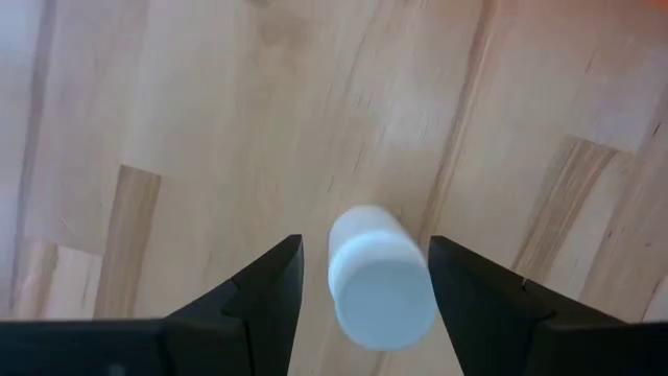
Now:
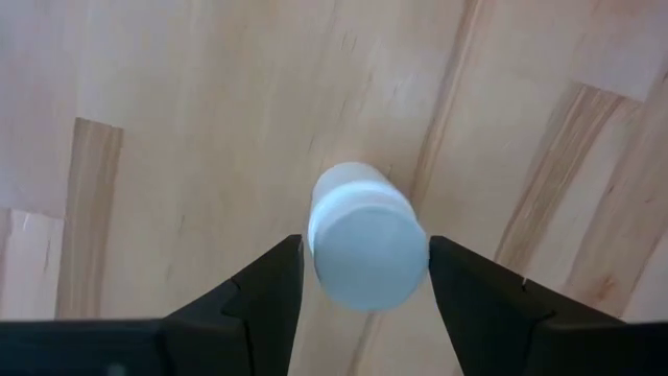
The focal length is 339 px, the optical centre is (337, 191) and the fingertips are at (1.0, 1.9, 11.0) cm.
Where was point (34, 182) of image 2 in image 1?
[80, 221]
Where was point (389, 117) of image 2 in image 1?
[401, 164]
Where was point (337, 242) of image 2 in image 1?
[355, 287]
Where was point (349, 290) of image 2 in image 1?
[366, 331]
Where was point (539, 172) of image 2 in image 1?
[539, 218]
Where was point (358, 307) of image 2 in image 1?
[374, 347]
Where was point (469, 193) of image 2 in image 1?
[475, 234]
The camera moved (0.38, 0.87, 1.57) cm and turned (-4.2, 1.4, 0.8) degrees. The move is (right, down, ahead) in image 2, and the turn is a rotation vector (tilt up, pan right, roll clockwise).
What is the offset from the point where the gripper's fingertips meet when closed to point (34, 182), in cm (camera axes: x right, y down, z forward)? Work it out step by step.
Same point in image 1: (80, 221)
Lens distortion: small
Without the rotation = (80, 221) rotated by (4.2, -1.4, -0.8) degrees = (68, 200)
Shift in x = 68 − 34 = 34 px
Pixels from centre = 68 − 337 = -269 px
Depth = (focal length × move right − pixels from centre × move ahead) / shift = (339 × 0.38 − (-269) × 1.57) / 34 = (128.82 − (-422.33)) / 34 = 551.15 / 34 = 16.2 cm
Right of the camera = (x − centre x) × depth / focal length = (34 − 337) × 16.2 / 339 = -14.5 cm
Down from the camera = (y − centre y) × depth / focal length = (182 − 191) × 16.2 / 339 = -0.4 cm
From the fingertips = (right, down, depth) − fingertips = (-14.5, -0.4, 16.2) − (1.0, 1.9, 11.0) = (-15.5, -2.3, 5.2) cm
Is that point where the fingertips would close? no
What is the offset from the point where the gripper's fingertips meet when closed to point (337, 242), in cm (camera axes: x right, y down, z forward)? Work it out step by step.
Same point in image 1: (355, 287)
Lens distortion: small
Without the rotation = (355, 287) rotated by (4.2, -1.4, -0.8) degrees = (348, 260)
Shift in y = 260 − 242 = 18 px
Pixels from centre = 260 − 191 = 69 px
Depth = (focal length × move down − pixels from centre × move ahead) / shift = (339 × 0.87 − 69 × 1.57) / 18 = (294.93 − 108.33) / 18 = 186.6 / 18 = 10.4 cm
Right of the camera = (x − centre x) × depth / focal length = (337 − 337) × 10.4 / 339 = 0.0 cm
Down from the camera = (y − centre y) × depth / focal length = (242 − 191) × 10.4 / 339 = 1.6 cm
From the fingertips = (right, down, depth) − fingertips = (0.0, 1.6, 10.4) − (1.0, 1.9, 11.0) = (-1.0, -0.3, -0.6) cm
Is that point where the fingertips would close? yes
